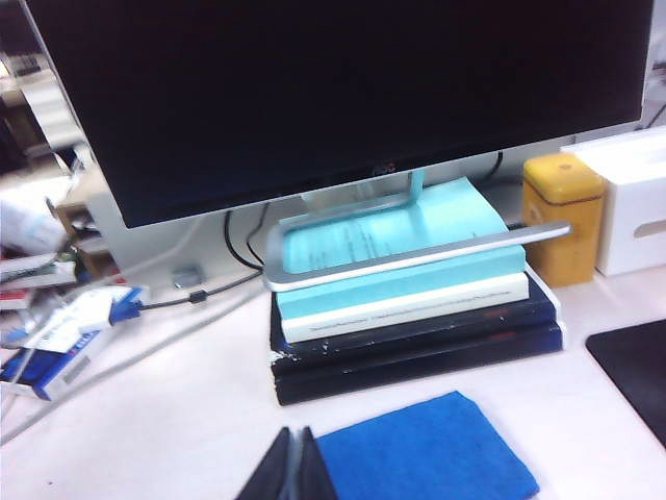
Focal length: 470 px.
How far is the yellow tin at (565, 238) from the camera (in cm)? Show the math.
Physical size ≈ 15.4 cm
Edge pixels: (565, 153), (565, 285)
Size in pixels = 285 - 153 = 132 px
Distance = focal length · physical size / size in pixels = 470 · 15.4 / 132 = 54.8 cm
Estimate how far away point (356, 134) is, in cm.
45.9
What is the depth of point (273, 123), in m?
0.44
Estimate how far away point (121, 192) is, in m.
0.46
